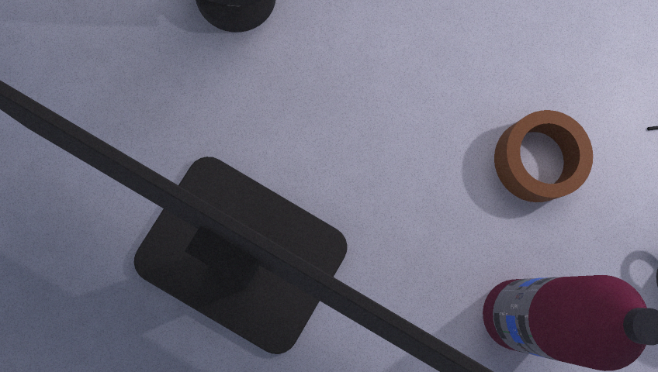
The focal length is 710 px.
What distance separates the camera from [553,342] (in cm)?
67.8

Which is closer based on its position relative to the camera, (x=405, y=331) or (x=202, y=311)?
(x=405, y=331)

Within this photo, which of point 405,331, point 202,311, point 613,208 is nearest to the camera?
point 405,331

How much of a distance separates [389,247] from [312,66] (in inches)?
9.91

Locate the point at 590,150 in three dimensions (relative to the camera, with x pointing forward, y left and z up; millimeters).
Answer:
(878, -323, 44)

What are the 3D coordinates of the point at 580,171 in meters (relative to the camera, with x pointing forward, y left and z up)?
(0.873, -0.310, 0.018)

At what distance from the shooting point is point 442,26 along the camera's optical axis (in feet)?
3.07

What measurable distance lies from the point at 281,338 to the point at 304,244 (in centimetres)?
11.6

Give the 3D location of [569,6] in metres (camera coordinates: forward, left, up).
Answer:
(0.956, -0.325, 0.242)

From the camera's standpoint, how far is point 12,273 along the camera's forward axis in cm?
84.0

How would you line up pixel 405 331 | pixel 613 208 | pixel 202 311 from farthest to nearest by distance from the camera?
pixel 613 208
pixel 202 311
pixel 405 331

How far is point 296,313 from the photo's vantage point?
0.85 metres

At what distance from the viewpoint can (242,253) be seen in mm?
591

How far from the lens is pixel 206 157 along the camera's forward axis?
34.33 inches

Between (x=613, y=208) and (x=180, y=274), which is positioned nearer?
(x=180, y=274)

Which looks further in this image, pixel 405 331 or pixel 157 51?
pixel 157 51

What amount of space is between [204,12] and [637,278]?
2.113 feet

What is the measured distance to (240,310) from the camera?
848 millimetres

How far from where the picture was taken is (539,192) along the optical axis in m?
0.86

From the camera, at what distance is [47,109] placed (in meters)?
0.45

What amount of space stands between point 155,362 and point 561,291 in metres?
0.47

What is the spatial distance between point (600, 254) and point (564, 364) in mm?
148

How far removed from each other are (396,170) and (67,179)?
40.7cm
